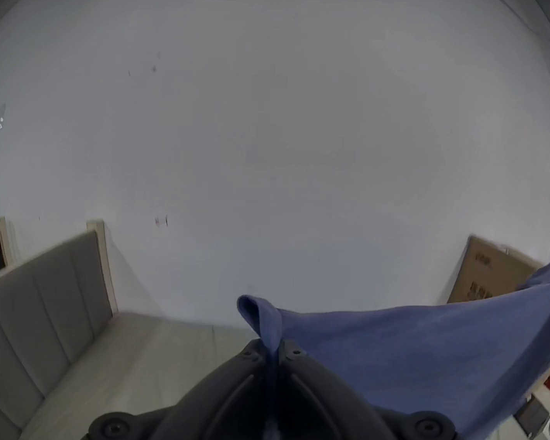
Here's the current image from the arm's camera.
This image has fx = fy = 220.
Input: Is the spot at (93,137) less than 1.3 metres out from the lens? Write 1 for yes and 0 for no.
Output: 1
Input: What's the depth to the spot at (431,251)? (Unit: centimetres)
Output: Looks like 74.8 centimetres.
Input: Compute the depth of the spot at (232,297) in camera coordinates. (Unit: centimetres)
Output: The camera is 74.5 centimetres from the spot at (232,297).
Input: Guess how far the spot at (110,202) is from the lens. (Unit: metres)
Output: Roughly 0.657 metres from the viewpoint.
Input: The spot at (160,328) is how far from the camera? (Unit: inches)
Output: It's 26.5 inches away.
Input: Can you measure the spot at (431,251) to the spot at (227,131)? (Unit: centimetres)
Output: Estimated: 88.0 centimetres.
